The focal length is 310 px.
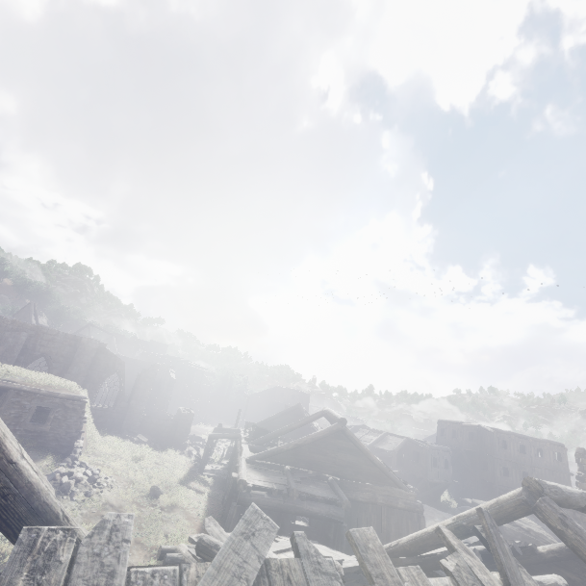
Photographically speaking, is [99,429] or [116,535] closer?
[116,535]

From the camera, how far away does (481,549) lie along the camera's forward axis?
8233mm

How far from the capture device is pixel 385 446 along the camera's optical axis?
104 feet

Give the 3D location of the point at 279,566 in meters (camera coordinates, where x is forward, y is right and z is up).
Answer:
(2.89, -0.13, -2.57)

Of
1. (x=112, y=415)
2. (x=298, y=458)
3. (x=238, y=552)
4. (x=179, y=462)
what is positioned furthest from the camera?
(x=112, y=415)

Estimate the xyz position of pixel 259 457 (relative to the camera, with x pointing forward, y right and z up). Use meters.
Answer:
(15.07, -1.66, -8.10)

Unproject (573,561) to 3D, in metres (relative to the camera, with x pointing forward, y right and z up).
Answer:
(8.80, 7.85, -7.54)

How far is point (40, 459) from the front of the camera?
1501cm

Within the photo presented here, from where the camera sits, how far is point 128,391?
142 ft

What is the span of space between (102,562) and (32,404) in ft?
63.0

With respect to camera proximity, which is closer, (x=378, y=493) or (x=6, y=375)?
(x=378, y=493)

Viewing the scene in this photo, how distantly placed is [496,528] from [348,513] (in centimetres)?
1279

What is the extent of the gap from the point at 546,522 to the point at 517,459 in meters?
38.1

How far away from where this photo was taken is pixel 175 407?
48.5m

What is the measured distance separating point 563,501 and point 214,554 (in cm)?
768

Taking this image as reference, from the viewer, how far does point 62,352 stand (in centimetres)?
2407

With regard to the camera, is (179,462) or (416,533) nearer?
(416,533)

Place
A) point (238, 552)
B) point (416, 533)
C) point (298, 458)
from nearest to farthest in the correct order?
point (238, 552)
point (416, 533)
point (298, 458)

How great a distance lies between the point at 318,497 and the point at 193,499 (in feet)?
27.2

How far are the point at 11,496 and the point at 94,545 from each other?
40.2 inches

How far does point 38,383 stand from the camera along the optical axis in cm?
1714

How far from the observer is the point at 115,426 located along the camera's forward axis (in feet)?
84.2

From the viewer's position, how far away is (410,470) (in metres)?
31.3
